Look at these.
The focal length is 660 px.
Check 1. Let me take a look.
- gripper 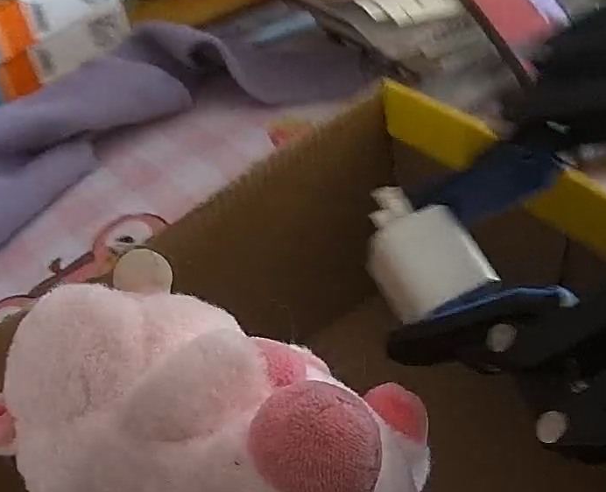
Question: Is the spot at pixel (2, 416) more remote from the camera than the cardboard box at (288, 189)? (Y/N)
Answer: N

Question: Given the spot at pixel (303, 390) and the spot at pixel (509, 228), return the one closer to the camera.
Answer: The spot at pixel (303, 390)

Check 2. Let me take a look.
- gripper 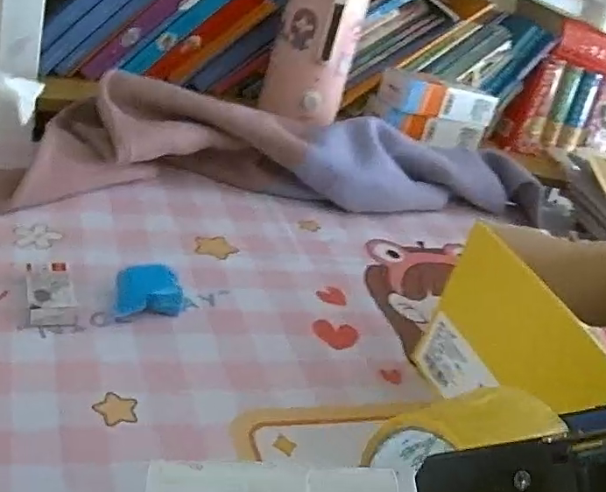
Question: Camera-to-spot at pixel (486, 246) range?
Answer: 15.9 inches

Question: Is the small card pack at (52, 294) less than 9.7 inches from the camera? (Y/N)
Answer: N

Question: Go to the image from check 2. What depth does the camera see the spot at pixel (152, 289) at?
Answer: 16.5 inches

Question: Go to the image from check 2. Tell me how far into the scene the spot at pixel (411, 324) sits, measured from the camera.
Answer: 20.0 inches

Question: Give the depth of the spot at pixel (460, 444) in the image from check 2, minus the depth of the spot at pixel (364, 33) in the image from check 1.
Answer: -10.6 inches

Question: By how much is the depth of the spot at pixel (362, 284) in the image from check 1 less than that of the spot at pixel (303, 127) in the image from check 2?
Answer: 12.2 inches

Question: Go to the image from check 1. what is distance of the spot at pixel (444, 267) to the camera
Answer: 6.7 inches

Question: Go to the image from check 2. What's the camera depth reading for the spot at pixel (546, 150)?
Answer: 36.6 inches

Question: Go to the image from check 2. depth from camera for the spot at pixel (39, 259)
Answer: 17.6 inches

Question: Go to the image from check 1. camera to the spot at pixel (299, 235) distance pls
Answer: 10.9 inches

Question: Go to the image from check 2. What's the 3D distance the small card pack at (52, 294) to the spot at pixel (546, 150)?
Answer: 30.3 inches

